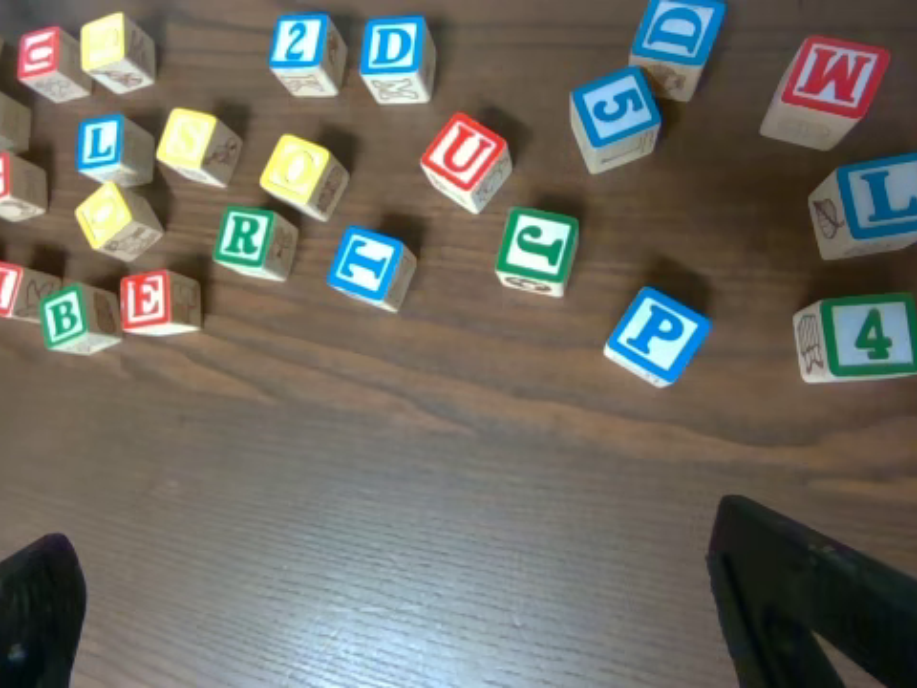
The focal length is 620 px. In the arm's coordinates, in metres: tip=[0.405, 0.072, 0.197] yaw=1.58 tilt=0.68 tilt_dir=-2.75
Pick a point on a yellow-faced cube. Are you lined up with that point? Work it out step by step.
Yellow-faced cube: pixel (304, 172)
Where the gripper would land, going straight down: (503, 497)
Error right in the picture ≈ -0.089 m
Error up in the picture ≈ 0.157 m
Picture right, in the arm's axes = (cos(yaw), sin(yaw)) = (cos(1.58), sin(1.58)) = (-0.009, 1.000)
Picture up, in the arm's axes = (-sin(yaw), cos(yaw)) = (-1.000, -0.009)
Move = error right × picture right + error up × picture up = -0.089 × (-0.009, 1.000) + 0.157 × (-1.000, -0.009) = (-0.156, -0.090) m
Target = tip + move = (0.405, 0.072) + (-0.156, -0.090) = (0.249, -0.018) m
Distance to move = √((-0.156)² + (-0.090)²) = 0.180 m
Lined up (within 0.02 m)? 0.180 ≥ 0.02, so no
